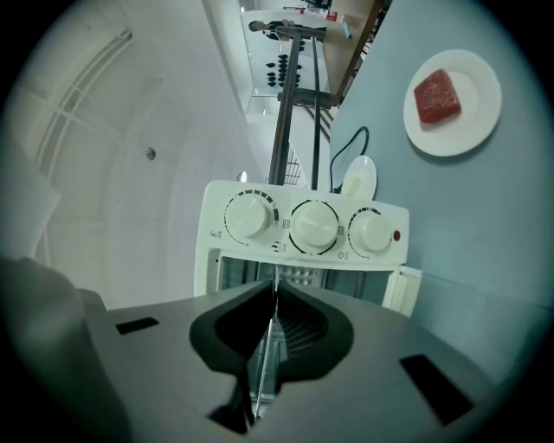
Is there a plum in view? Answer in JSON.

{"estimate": false}

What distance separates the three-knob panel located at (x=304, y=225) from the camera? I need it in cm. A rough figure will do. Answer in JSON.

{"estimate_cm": 12}

